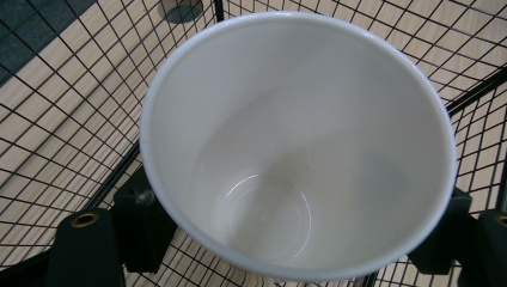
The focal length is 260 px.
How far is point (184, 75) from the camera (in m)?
0.061
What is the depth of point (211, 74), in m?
0.069
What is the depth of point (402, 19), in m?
0.291
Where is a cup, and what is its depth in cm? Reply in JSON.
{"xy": [299, 148], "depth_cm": 10.4}
